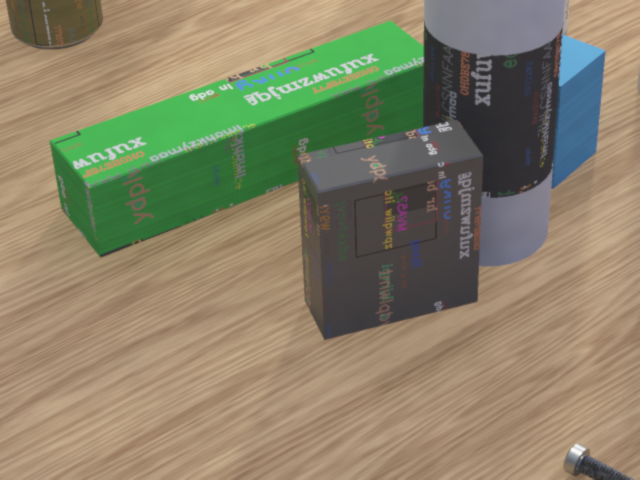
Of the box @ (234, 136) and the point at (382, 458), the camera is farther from the box @ (234, 136).
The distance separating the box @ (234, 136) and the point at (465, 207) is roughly 132mm.
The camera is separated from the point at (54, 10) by 873mm.
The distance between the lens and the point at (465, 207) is 674mm.
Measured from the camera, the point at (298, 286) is 725mm away.
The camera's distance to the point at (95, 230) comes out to 735mm.
